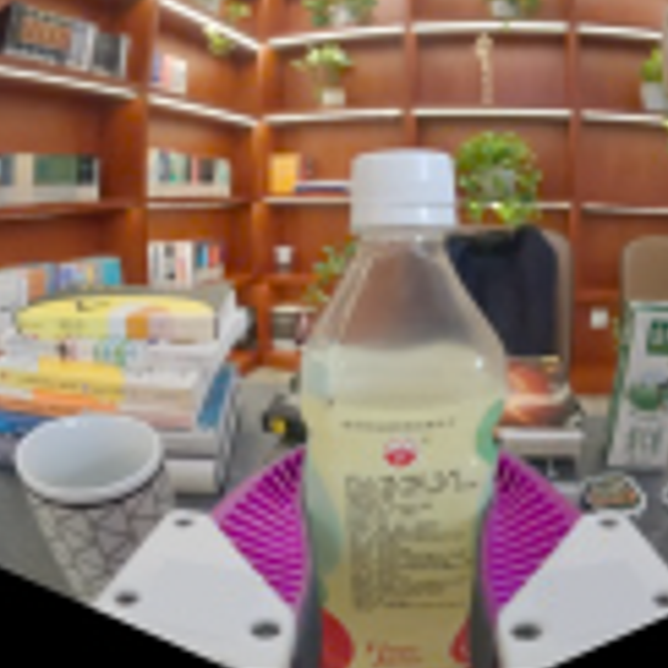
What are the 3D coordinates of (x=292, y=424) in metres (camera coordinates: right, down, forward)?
(-0.032, 0.069, 0.359)

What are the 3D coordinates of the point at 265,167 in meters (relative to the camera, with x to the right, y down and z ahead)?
(-0.388, -0.890, 2.472)

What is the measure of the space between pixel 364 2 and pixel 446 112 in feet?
2.317

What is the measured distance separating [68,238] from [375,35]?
1.732 m

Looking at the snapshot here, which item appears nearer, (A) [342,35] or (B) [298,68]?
(A) [342,35]

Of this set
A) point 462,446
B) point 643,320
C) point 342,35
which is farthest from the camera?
point 342,35

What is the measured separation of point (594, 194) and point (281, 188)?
63.28 inches

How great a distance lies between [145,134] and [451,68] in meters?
1.496

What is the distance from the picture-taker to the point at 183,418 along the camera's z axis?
1.142ft

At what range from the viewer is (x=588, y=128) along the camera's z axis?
188.1 cm

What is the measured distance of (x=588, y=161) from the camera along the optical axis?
193.1 cm

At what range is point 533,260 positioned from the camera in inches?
32.17

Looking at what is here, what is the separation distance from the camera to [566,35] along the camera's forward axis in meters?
1.695

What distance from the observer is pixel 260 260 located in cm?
263.2

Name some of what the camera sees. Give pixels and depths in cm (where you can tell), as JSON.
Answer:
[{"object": "clear plastic bottle", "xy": [396, 386]}, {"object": "paper cup", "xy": [90, 484]}, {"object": "leafy plant", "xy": [501, 188], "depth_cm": 190.5}, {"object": "green carton", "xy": [654, 380], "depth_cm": 29.3}]

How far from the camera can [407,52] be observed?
1.966 meters

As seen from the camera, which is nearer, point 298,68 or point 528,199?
point 528,199

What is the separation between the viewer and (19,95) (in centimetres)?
125.5
